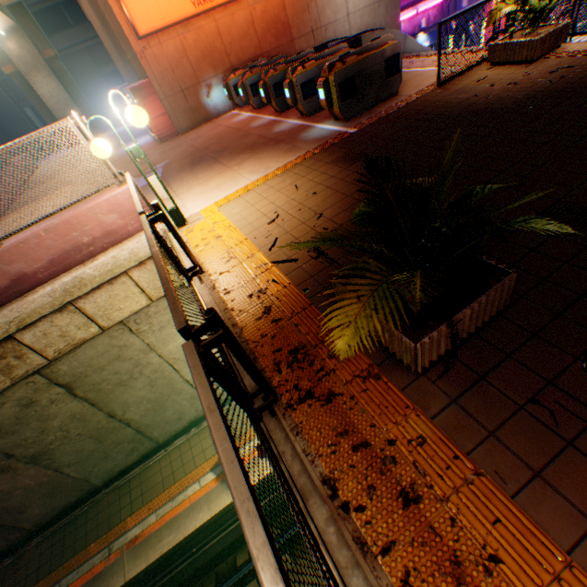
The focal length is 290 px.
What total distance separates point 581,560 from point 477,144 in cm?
510

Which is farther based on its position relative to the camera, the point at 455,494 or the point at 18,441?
the point at 18,441

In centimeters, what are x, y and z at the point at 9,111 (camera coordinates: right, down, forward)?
(-2532, -1628, 2622)

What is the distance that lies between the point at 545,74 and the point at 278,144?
5.64m

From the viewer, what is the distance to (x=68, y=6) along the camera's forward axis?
25.3 metres

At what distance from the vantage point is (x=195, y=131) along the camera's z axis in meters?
12.1

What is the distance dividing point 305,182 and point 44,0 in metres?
35.4

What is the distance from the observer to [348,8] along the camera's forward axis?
13.1 meters

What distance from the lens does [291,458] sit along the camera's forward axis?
7.69 ft

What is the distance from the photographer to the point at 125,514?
27.8 feet

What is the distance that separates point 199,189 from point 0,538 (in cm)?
1106

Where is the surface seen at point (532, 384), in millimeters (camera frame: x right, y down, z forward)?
(1711, 653, 2120)

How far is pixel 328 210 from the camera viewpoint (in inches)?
182

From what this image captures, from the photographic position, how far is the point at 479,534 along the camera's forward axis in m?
1.67

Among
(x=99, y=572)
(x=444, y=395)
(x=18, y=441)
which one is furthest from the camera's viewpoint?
(x=99, y=572)

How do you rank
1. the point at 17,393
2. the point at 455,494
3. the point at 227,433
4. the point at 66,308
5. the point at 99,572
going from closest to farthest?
the point at 227,433, the point at 455,494, the point at 66,308, the point at 17,393, the point at 99,572

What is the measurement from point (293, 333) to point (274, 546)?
2.13m

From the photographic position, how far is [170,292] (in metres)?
2.23

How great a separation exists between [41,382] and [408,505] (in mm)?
7903

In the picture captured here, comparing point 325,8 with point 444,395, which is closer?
point 444,395

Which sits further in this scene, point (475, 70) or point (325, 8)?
point (325, 8)

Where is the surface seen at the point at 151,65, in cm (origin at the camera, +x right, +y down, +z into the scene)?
(-524, -841, 1086)

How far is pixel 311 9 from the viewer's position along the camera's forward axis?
1238cm
